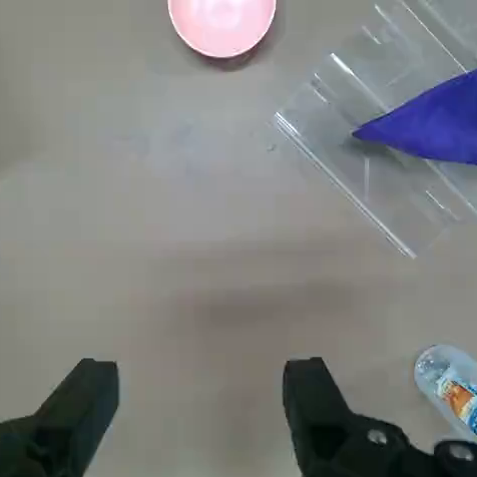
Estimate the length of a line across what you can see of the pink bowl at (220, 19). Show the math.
Real size ~ 12.2 cm
Opposite edges: (174, 29), (269, 29)
Apparent size = 269 - 174 = 95 px
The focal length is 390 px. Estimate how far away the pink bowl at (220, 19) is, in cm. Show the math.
Distance = focal length * real size / apparent size = 390 * 12.2 / 95 = 50.1 cm
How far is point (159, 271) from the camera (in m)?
0.589
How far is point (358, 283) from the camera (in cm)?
58.6
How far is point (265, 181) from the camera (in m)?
0.563
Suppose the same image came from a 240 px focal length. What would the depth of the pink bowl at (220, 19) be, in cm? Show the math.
Distance = focal length * real size / apparent size = 240 * 12.2 / 95 = 30.8 cm
